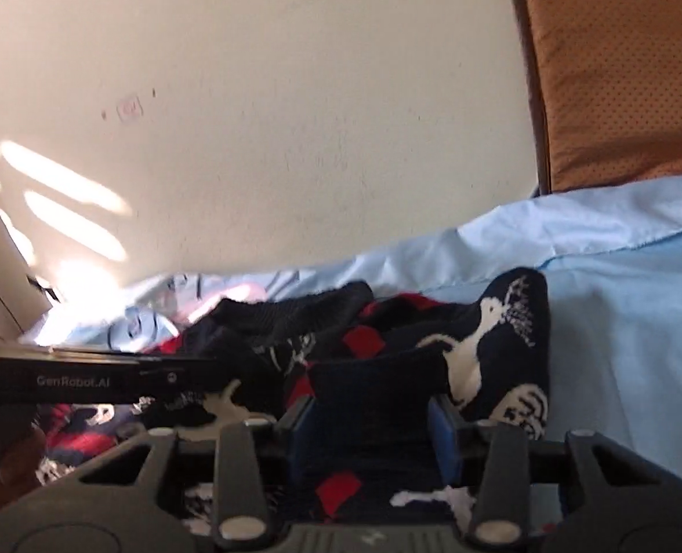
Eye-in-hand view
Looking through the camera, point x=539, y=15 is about 20.6 centimeters away.
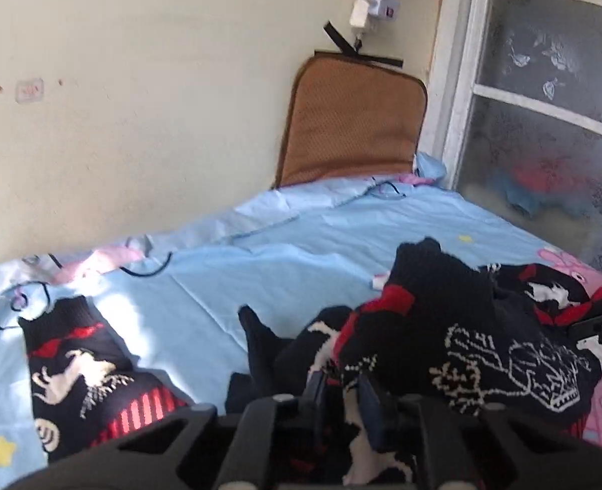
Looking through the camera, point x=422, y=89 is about 66.7 centimeters away.
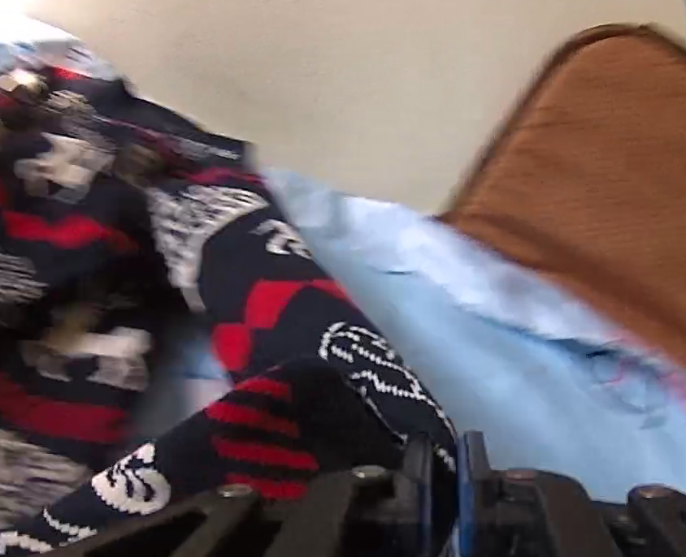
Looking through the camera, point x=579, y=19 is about 33.6 centimeters away.
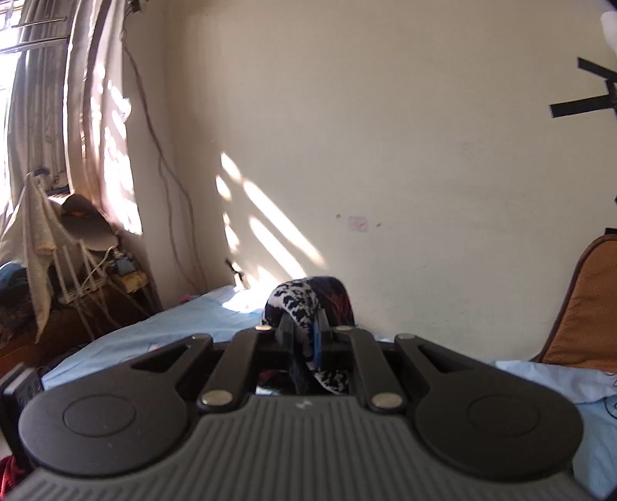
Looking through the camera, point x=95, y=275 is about 59.9 centimeters away.
